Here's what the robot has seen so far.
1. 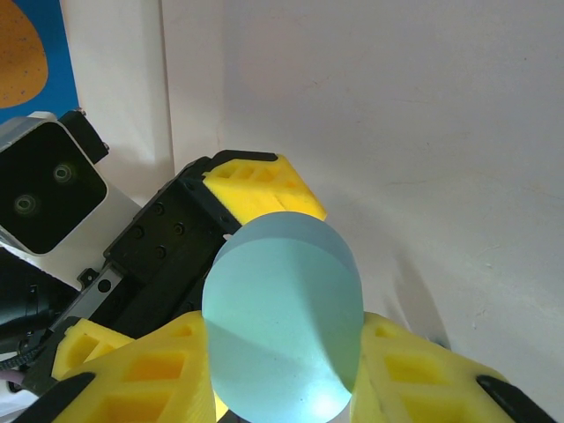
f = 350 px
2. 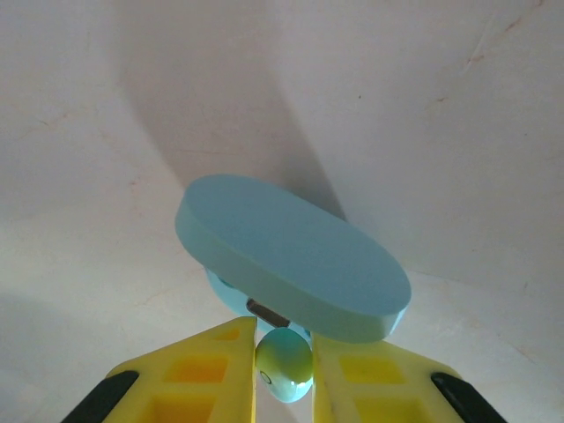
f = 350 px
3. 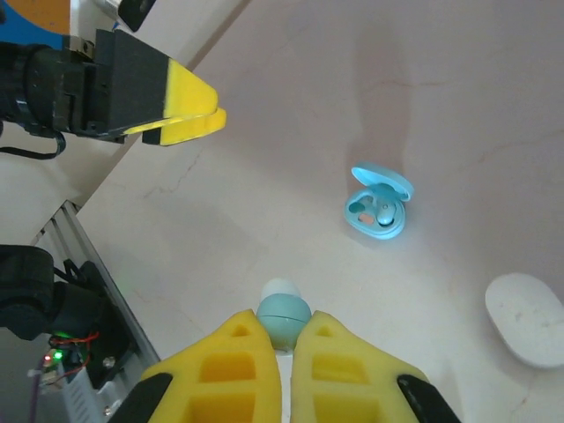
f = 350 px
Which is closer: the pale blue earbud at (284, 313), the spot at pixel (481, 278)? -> the pale blue earbud at (284, 313)
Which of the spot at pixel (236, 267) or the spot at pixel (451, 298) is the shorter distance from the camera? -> the spot at pixel (451, 298)
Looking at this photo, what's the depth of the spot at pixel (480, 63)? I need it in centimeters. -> roughly 35.3 cm
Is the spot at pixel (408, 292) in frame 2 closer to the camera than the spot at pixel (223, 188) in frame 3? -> yes
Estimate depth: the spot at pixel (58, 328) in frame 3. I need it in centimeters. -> roughly 40.7 cm
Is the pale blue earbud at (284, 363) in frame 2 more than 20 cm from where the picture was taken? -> no
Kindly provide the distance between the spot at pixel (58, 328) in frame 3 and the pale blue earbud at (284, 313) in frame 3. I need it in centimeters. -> roughly 43.0 cm
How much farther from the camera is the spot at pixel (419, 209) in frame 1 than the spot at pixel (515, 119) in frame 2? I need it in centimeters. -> 10.7 cm
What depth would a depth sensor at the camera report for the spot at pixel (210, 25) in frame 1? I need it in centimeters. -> roughly 38.2 cm
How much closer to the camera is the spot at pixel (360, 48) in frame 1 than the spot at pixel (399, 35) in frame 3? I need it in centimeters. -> 22.3 cm
